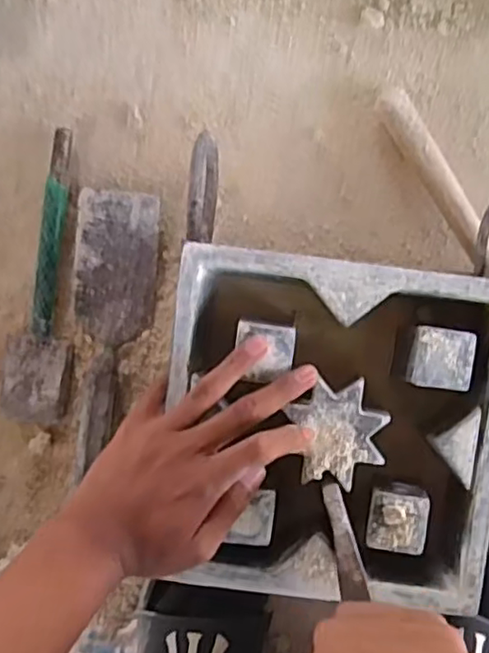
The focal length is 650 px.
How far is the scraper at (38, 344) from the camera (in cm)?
54.5
